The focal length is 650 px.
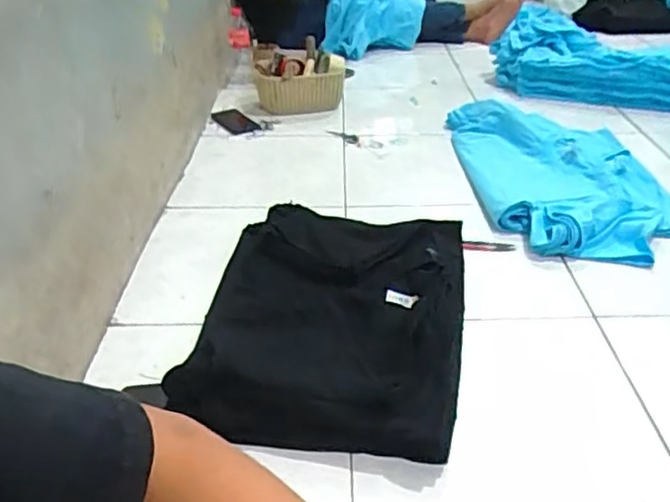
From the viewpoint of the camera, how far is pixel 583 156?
56.68 inches

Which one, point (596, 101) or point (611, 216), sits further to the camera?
point (596, 101)

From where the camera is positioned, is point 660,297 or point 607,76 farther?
point 607,76

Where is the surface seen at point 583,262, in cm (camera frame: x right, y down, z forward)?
(44.6, 2.0, 116.2)

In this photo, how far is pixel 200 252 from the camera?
1188 millimetres

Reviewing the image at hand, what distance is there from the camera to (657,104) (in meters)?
1.759

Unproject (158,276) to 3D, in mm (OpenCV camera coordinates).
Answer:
(-307, 45, 1146)

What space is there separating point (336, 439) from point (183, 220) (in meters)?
0.657

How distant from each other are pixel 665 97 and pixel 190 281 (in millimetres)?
1391

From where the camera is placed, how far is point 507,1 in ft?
7.850

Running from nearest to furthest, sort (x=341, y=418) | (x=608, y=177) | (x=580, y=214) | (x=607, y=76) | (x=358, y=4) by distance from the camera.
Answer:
(x=341, y=418) → (x=580, y=214) → (x=608, y=177) → (x=607, y=76) → (x=358, y=4)

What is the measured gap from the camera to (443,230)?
46.20 inches

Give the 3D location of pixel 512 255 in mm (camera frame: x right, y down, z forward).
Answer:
(325, 9, 1186)

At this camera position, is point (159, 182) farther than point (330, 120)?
No

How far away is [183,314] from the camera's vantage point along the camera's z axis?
3.483 feet

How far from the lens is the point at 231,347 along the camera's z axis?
87.2 centimetres

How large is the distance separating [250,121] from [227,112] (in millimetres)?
91

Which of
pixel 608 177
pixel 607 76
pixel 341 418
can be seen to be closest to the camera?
pixel 341 418

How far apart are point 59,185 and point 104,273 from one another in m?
0.200

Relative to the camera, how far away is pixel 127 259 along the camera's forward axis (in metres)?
1.139

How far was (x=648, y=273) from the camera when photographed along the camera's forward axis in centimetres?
113.8

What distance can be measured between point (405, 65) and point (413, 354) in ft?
4.493

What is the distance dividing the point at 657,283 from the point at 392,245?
46.8 centimetres
